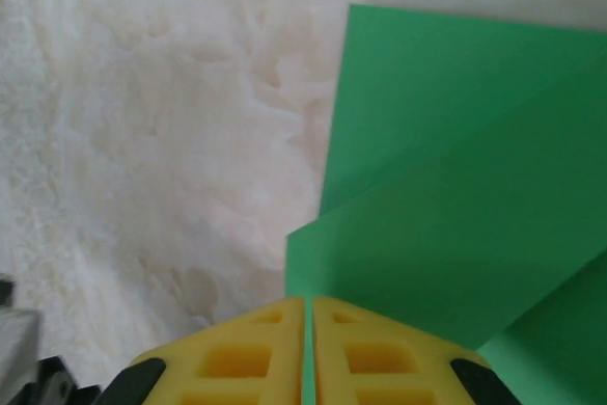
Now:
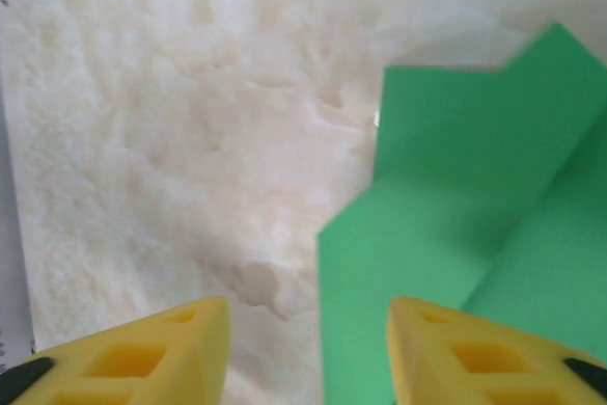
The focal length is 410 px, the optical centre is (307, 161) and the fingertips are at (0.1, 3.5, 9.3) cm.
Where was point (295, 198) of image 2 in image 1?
[231, 196]
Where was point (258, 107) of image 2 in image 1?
[194, 85]
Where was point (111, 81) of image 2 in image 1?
[56, 52]
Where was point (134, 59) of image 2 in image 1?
[75, 27]
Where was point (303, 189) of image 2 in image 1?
[240, 185]
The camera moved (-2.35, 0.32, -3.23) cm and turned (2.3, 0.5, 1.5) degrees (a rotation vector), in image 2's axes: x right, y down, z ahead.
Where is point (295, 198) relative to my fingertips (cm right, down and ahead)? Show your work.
Same point in image 1: (231, 196)
Lens distortion: small
Without the rotation = (231, 196) rotated by (-2.3, -0.5, -1.5) degrees = (228, 215)
Shift in x = 228 - 295 = -67 px
Pixels from centre = 228 - 307 = -79 px
Depth = (focal length · move right - pixels from centre · move ahead) / shift = (410 · (-2.35) - (-79) · (-3.23)) / (-67) = (-963.5 - 255.17) / (-67) = -1218.67 / (-67) = 18.2 cm
Right of the camera = (x - centre x) · depth / focal length = (295 - 307) · 18.2 / 410 = -0.5 cm
Down from the camera = (y - centre y) · depth / focal length = (198 - 161) · 18.2 / 410 = 1.6 cm
Offset = (right, down, depth) - fingertips = (-0.5, 1.6, 18.2) - (0.1, 3.5, 9.3) = (-0.6, -1.9, 8.9) cm
If I closed now, would that point be between the fingertips? no
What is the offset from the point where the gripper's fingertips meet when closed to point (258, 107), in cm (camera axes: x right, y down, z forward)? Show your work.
Same point in image 1: (194, 85)
Lens distortion: small
Without the rotation = (194, 85) rotated by (-2.3, -0.5, -1.5) degrees = (189, 105)
Shift in x = 189 - 258 = -69 px
Pixels from centre = 189 - 307 = -118 px
Depth = (focal length · move right - pixels from centre · move ahead) / shift = (410 · (-2.35) - (-118) · (-3.23)) / (-69) = (-963.5 - 381.14) / (-69) = -1344.64 / (-69) = 19.5 cm
Right of the camera = (x - centre x) · depth / focal length = (258 - 307) · 19.5 / 410 = -2.3 cm
Down from the camera = (y - centre y) · depth / focal length = (107 - 161) · 19.5 / 410 = -2.6 cm
Offset = (right, down, depth) - fingertips = (-2.3, -2.6, 19.5) - (0.1, 3.5, 9.3) = (-2.4, -6.1, 10.2) cm
If I closed now, would that point be between the fingertips? no
